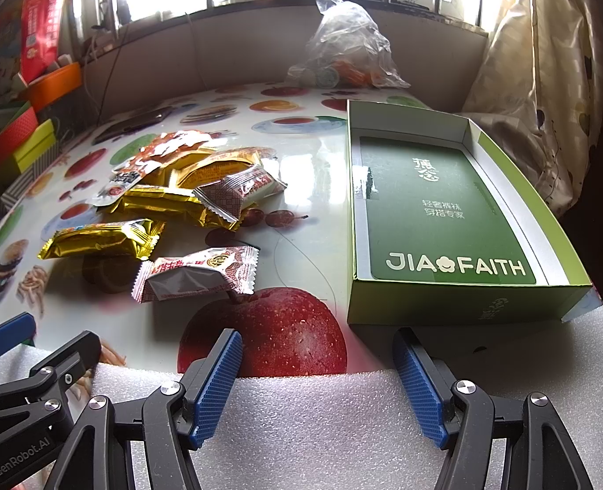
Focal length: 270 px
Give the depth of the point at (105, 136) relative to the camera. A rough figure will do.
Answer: 390 millimeters
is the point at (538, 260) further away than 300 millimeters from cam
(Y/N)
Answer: N
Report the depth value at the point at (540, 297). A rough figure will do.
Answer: 95 millimeters
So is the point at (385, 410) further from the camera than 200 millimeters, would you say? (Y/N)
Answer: N
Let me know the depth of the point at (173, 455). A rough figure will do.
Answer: 45 millimeters
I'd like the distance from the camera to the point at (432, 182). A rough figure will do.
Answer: 207 millimeters
